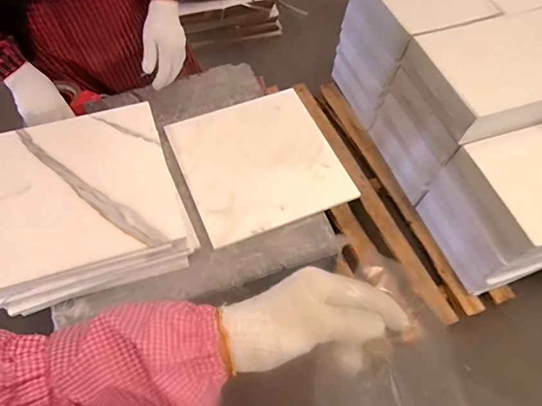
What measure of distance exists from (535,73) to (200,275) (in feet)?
3.593

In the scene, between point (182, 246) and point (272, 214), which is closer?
point (182, 246)

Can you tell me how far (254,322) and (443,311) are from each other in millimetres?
1100

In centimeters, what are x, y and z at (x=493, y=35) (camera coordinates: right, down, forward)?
(65.9, -49.9, 133.1)

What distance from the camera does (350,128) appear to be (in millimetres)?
1647

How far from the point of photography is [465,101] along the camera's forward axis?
114.9cm

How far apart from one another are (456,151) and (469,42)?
1.123 ft

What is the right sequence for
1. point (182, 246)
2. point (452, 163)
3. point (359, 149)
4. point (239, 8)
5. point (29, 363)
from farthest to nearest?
point (239, 8), point (359, 149), point (452, 163), point (182, 246), point (29, 363)

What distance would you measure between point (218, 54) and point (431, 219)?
3.913 ft

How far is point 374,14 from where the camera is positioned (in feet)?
4.624

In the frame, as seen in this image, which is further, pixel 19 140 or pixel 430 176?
pixel 430 176

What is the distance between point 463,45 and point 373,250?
2.161 feet

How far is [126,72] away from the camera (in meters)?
0.917

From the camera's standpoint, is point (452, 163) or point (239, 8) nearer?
point (452, 163)

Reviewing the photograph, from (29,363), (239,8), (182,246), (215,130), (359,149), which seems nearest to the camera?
(29,363)

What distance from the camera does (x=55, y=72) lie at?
33.60 inches

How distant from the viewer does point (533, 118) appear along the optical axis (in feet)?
4.072

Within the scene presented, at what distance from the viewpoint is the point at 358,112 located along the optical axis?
161.2cm

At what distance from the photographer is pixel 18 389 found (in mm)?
300

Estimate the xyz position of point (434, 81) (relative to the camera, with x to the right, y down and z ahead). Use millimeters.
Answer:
(454, -339, 1237)

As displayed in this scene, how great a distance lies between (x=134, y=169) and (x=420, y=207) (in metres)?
0.967

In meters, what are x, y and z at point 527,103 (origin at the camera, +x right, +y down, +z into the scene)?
(0.671, -0.260, 1.179)

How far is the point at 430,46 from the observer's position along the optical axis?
1.279 metres
